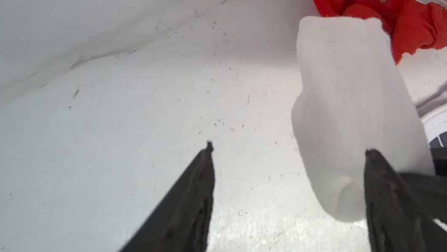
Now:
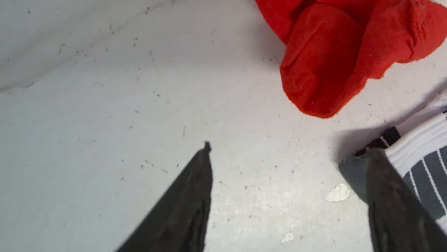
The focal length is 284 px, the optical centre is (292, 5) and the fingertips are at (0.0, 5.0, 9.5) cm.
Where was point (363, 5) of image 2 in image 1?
[392, 8]
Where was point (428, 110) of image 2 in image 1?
[442, 97]
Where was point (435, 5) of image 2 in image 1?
out of view
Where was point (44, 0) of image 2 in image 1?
out of view
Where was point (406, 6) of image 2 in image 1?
[426, 9]
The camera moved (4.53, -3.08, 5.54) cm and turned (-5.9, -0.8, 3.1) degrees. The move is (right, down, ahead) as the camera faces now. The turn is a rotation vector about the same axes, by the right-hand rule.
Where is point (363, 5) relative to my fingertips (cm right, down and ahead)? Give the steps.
In image 1: (392, 8)
Lens distortion: small
Without the rotation = (392, 8) rotated by (5.9, 0.8, -3.1) degrees = (396, -27)
Shift in x = 396 - 363 = 33 px
Pixels from centre = 396 - 292 = 104 px
Depth = (focal length × move right - pixels from centre × move ahead) / shift = (284 × 4.53 - 104 × 5.54) / 33 = (1286.52 - 576.16) / 33 = 710.36 / 33 = 21.5 cm
Right of the camera = (x - centre x) × depth / focal length = (363 - 292) × 21.5 / 284 = 5.4 cm
Down from the camera = (y - centre y) × depth / focal length = (5 - 5) × 21.5 / 284 = 0.0 cm
Offset = (right, down, depth) - fingertips = (5.4, 0.0, 21.5) - (0.0, 5.0, 9.5) = (5.4, -5.0, 12.0) cm
Between the fingers? no
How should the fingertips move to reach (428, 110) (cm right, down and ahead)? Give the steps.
In image 1: (442, 97)
Lens distortion: small
Without the rotation = (442, 97) rotated by (5.9, 0.8, -3.1) degrees = (447, 58)
Shift in y = 58 - 110 = -52 px
Pixels from centre = 58 - 5 = 53 px
Depth = (focal length × move down - pixels from centre × move ahead) / shift = (284 × (-3.08) - 53 × 5.54) / (-52) = (-874.72 - 293.62) / (-52) = -1168.34 / (-52) = 22.5 cm
Right of the camera ≈ 10.8 cm
Down from the camera ≈ 7.7 cm
Offset = (right, down, depth) - fingertips = (10.8, 7.7, 22.5) - (0.0, 5.0, 9.5) = (10.8, 2.7, 13.0) cm
Between the fingers? no
